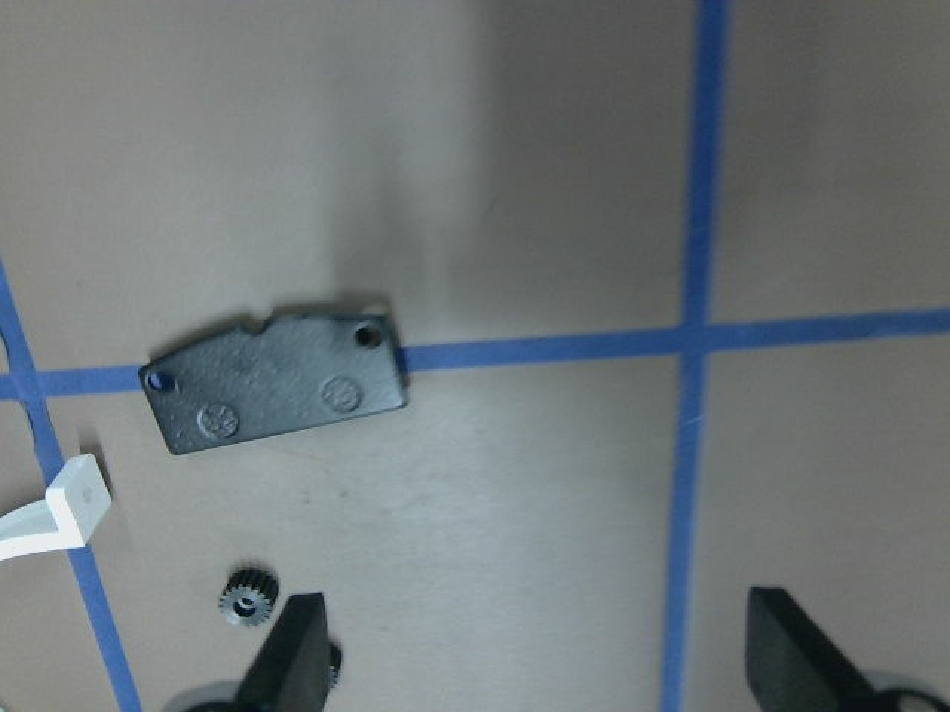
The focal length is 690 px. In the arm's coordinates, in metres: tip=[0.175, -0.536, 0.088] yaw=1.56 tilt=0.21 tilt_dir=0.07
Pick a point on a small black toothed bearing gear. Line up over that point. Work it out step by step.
Small black toothed bearing gear: at (248, 597)
Spot straight below the gripper: (508, 425)
Error right in the picture: about -0.104 m
Error up in the picture: about -0.068 m
Picture right, in the arm's axes = (cos(yaw), sin(yaw)) = (cos(1.56), sin(1.56)) = (0.011, 1.000)
Picture up, in the arm's axes = (-sin(yaw), cos(yaw)) = (-1.000, 0.011)
Move = error right * picture right + error up * picture up = -0.104 * (0.011, 1.000) + (-0.068) * (-1.000, 0.011) = (0.067, -0.105) m
New position = tip + move = (0.175, -0.536) + (0.067, -0.105) = (0.242, -0.641) m
Length of the move = sqrt(0.067^2 + (-0.105)^2) = 0.125 m
Lined up already (within 0.02 m)? 0.125 >= 0.02, so no
